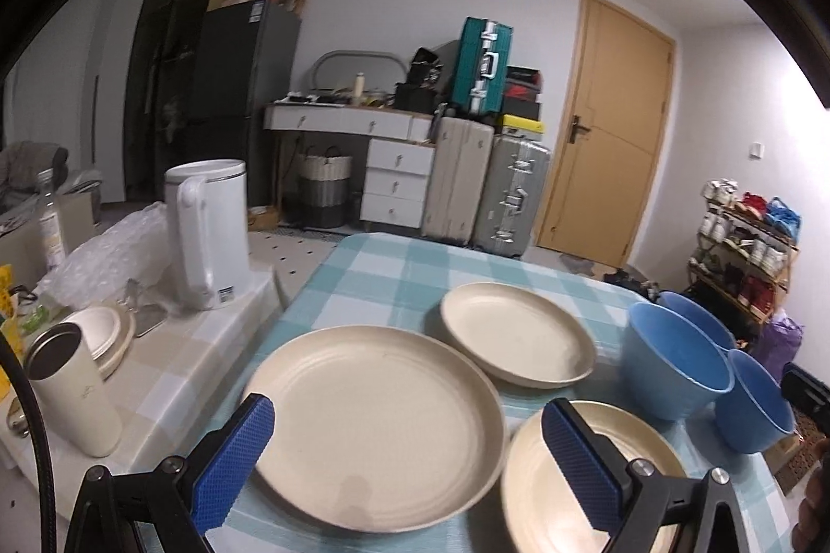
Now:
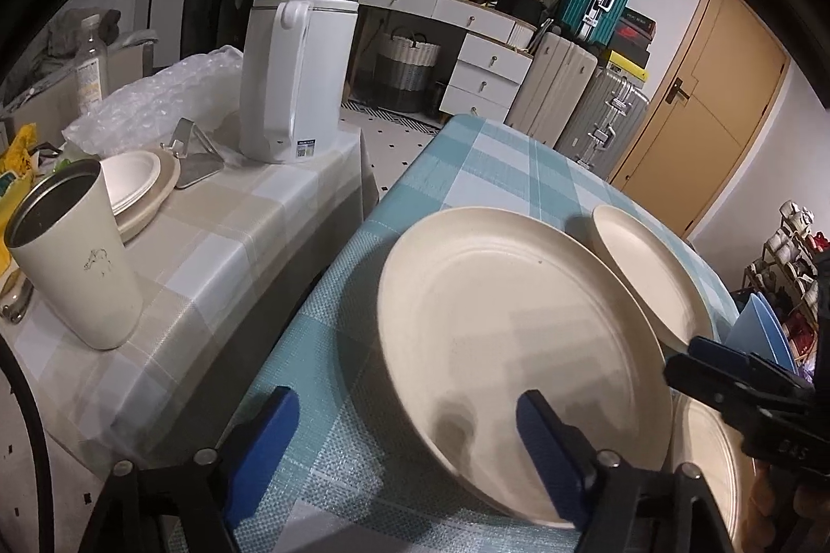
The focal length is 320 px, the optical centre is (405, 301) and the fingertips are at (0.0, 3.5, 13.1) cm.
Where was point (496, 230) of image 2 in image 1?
[344, 339]
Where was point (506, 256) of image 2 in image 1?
[353, 358]
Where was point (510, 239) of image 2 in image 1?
[355, 345]
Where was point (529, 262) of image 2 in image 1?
[373, 358]
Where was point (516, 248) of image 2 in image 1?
[361, 350]
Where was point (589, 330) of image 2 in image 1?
[432, 397]
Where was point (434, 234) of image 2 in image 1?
[285, 359]
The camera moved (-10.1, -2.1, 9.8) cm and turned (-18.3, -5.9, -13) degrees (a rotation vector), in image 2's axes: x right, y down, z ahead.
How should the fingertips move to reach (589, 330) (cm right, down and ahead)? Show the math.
Match in image 1: (432, 397)
Lens distortion: too large to triangulate
Estimated depth ≈ 21.9 cm
Right of the camera ≈ 14.3 cm
Down from the camera ≈ 2.2 cm
Offset = (right, down, depth) − fingertips = (14.3, 2.2, 21.9) − (0.0, 3.5, 13.1) = (14.3, -1.3, 8.8) cm
Between the fingers? no
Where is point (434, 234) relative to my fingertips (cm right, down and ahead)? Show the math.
Match in image 1: (285, 359)
Lens distortion: too large to triangulate
Estimated depth ≈ 20.6 cm
Right of the camera = (x − centre x) × depth / focal length = (434 − 405) × 20.6 / 320 = 1.9 cm
Down from the camera = (y − centre y) × depth / focal length = (234 − 301) × 20.6 / 320 = -4.3 cm
Offset = (right, down, depth) − fingertips = (1.9, -4.3, 20.6) − (0.0, 3.5, 13.1) = (1.9, -7.8, 7.5) cm
Between the fingers? no
